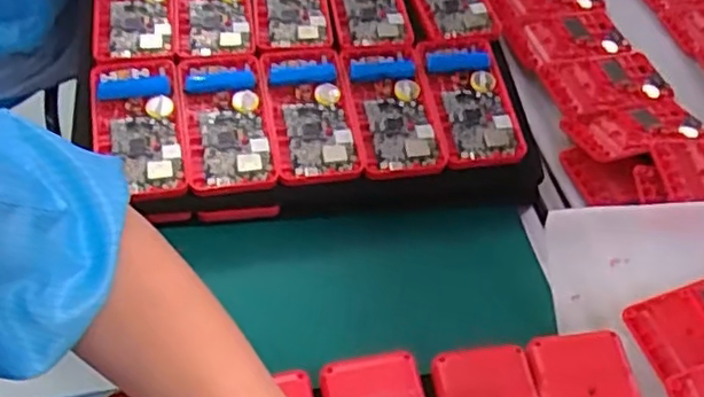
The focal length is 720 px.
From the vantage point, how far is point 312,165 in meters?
0.509

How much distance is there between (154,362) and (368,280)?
18.5 cm

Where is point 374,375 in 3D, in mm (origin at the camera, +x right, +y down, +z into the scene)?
(14, 109, 443)

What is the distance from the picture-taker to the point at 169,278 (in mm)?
393

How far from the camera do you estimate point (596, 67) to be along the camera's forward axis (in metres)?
0.640

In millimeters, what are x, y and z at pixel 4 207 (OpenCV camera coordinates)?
(-157, 4, 325)

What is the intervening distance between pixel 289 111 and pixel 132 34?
14.4 cm

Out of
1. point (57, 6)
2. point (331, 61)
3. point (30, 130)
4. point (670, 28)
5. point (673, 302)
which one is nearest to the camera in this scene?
point (30, 130)

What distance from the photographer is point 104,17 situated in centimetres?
57.2

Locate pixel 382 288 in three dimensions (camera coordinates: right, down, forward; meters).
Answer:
(0.022, 0.064, 0.511)

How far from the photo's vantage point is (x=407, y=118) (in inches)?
21.38

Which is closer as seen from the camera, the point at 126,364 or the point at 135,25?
the point at 126,364

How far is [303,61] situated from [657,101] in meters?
0.312

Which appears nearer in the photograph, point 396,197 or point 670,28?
point 396,197

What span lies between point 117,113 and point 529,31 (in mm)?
371

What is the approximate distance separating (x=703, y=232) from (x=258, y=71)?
0.353 meters

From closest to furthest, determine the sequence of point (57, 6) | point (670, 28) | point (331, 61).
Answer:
point (331, 61), point (670, 28), point (57, 6)

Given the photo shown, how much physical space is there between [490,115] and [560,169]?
74 mm

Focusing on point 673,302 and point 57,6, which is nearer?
point 673,302

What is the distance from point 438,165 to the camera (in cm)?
52.1

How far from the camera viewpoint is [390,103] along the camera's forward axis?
1.799ft

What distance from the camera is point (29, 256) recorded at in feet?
1.114

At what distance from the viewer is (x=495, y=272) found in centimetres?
52.2
